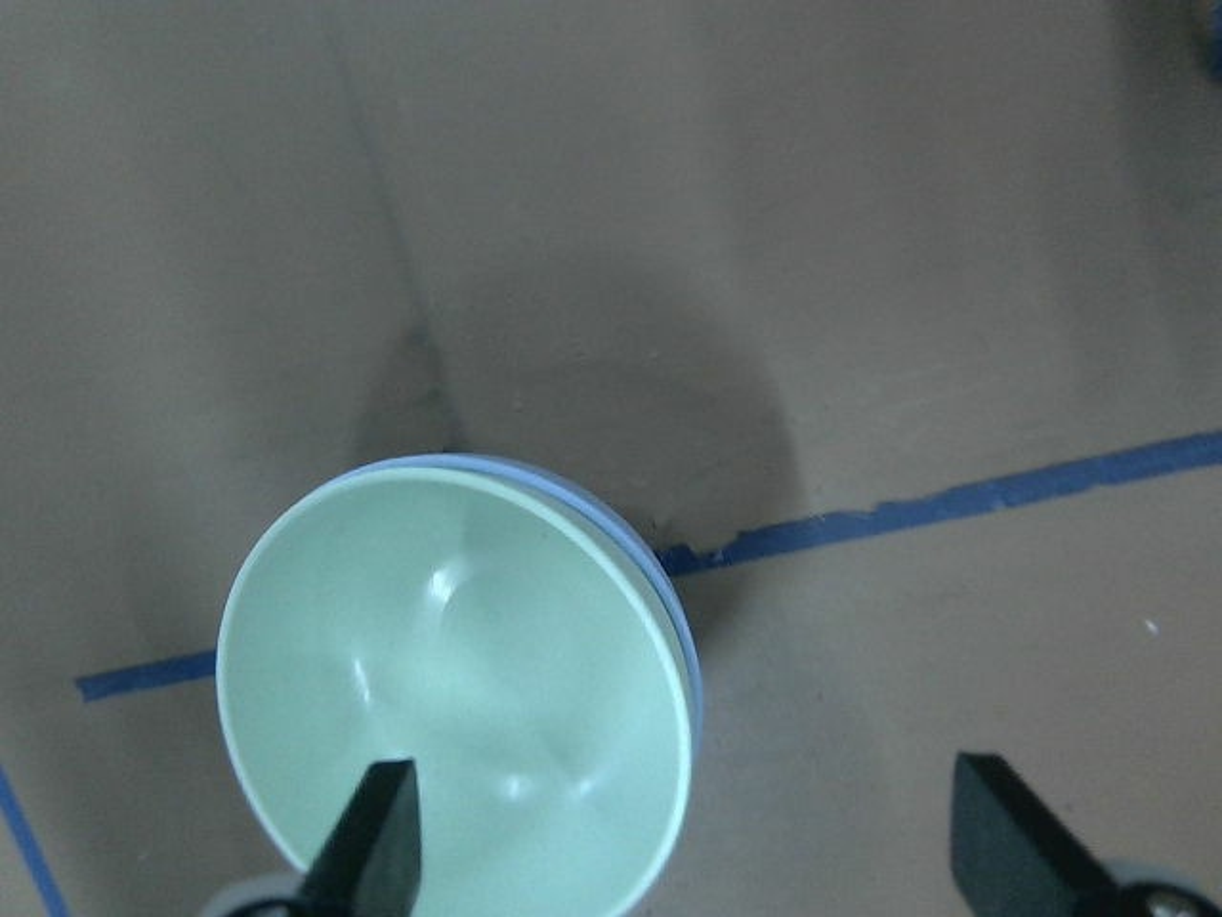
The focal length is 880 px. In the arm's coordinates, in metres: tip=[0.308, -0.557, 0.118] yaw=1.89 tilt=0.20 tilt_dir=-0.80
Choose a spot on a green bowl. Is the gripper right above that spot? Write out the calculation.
Green bowl: at (449, 686)
Spot straight below the gripper: (722, 577)
Offset right in the picture ≈ -0.088 m
Offset up in the picture ≈ -0.038 m
Picture right, in the arm's axes = (cos(yaw), sin(yaw)) = (cos(1.89), sin(1.89)) = (-0.314, 0.949)
Picture up, in the arm's axes = (-sin(yaw), cos(yaw)) = (-0.949, -0.314)
Move = offset right × picture right + offset up × picture up = -0.088 × (-0.314, 0.949) + (-0.038) × (-0.949, -0.314) = (0.064, -0.072) m
Target = tip + move = (0.308, -0.557) + (0.064, -0.072) = (0.372, -0.629) m
Length of the move = √(0.064² + (-0.072)²) = 0.096 m
Lined up (within 0.02 m)? 0.096 ≥ 0.02, so no
